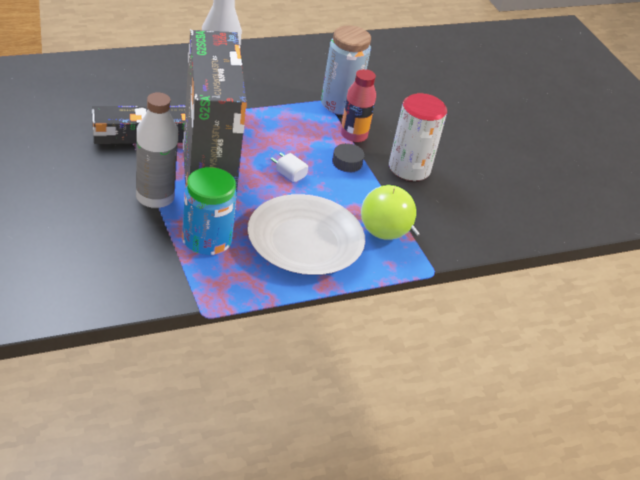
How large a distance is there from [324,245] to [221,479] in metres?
0.88

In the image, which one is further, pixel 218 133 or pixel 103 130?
pixel 103 130

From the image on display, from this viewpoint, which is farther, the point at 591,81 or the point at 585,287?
the point at 585,287

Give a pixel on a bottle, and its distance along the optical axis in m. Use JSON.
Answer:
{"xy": [359, 107], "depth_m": 1.535}

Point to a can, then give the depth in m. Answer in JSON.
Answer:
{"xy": [417, 136], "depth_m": 1.467}

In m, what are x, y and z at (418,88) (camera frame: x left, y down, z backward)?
(-0.171, -0.262, -1.722)

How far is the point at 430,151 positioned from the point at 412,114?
0.07 m

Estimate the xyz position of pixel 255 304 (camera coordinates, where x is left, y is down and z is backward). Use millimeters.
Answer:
(84, 84, -1288)

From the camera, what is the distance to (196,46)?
1340mm

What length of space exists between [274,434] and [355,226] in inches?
36.05

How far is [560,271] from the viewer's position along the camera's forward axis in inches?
106.93

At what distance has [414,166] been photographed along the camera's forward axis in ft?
4.93

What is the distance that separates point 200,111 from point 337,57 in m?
0.36

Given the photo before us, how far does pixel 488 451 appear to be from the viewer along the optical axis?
2233 mm

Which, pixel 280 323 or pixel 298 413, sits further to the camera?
pixel 280 323

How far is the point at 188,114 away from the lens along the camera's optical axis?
1378mm

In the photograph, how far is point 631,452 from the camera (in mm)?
2288

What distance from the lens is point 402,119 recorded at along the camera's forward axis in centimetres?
147.1

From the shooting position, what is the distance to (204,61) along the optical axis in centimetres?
131.6
